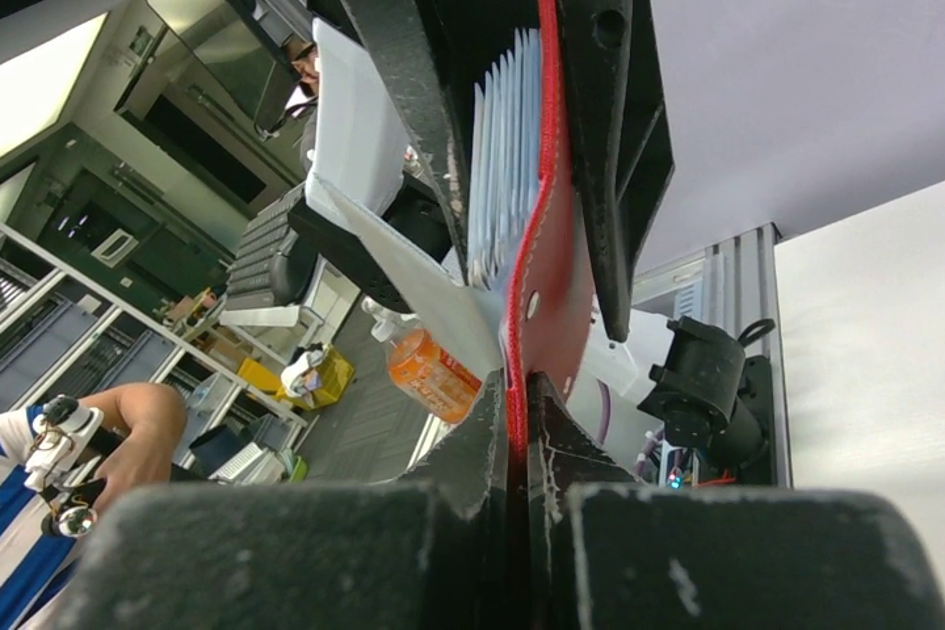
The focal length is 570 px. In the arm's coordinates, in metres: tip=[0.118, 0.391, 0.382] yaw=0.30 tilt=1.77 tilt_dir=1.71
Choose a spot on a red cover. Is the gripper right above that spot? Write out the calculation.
Red cover: at (558, 226)
Spot straight below the gripper: below the picture
Gap right in the picture ≈ 0.031 m
Gap up in the picture ≈ 0.016 m
Picture right, in the arm's axes = (cos(yaw), sin(yaw)) = (cos(0.30), sin(0.30)) = (0.955, 0.296)
Picture up, in the arm's axes = (-sin(yaw), cos(yaw)) = (-0.296, 0.955)
Move = gap right × picture right + gap up × picture up = 0.031 × (0.955, 0.296) + 0.016 × (-0.296, 0.955) = (0.025, 0.024) m
Goal = tip + move = (0.118, 0.391) + (0.025, 0.024) = (0.143, 0.415) m
Distance to move = √(0.025² + 0.024²) = 0.035 m
Lined up (within 0.02 m)? 0.035 ≥ 0.02, so no
